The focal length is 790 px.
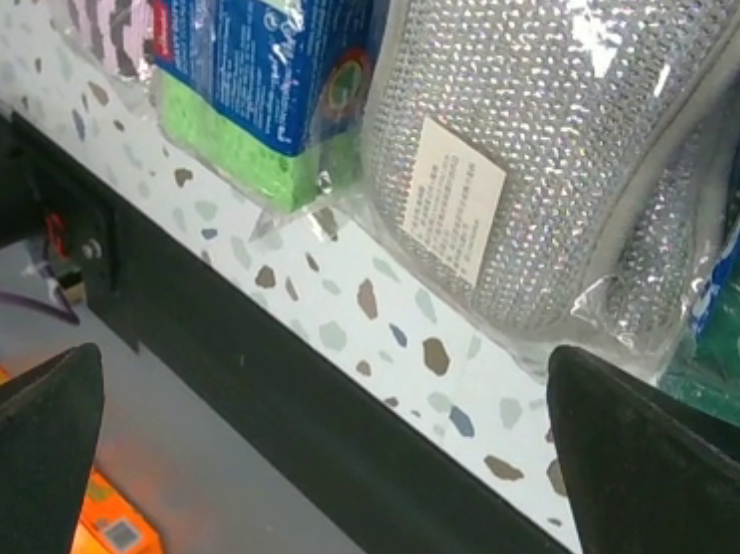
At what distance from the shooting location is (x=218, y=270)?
1.434 ft

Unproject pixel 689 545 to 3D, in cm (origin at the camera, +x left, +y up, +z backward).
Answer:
(-3.7, -3.1, -9.3)

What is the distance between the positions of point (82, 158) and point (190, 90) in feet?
0.861

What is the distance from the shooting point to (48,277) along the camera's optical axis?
23.97 inches

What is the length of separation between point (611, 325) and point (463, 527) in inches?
8.06

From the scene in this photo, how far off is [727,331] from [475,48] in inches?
3.38

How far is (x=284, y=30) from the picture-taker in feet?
0.732

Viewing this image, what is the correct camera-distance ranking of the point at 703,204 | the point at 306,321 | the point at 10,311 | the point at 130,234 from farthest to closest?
the point at 10,311 → the point at 130,234 → the point at 306,321 → the point at 703,204

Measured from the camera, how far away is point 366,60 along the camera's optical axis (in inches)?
9.79

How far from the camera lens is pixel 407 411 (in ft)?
1.215

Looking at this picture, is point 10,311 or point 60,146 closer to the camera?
point 60,146

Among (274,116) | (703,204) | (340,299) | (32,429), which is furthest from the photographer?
(340,299)

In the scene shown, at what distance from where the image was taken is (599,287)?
196mm

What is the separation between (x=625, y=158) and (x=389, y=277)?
17.1 centimetres

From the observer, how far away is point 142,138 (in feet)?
1.423

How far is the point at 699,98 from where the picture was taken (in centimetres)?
16.3

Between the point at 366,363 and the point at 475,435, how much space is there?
0.065 m

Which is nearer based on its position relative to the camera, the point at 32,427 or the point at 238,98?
the point at 32,427

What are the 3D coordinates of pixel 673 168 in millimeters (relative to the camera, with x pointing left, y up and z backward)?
(-67, 24, -176)

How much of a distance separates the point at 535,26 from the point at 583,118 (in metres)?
0.023

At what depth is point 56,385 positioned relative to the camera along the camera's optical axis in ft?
0.398

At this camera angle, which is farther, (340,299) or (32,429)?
(340,299)

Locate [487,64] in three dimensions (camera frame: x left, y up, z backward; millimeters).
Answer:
(-28, 51, -188)
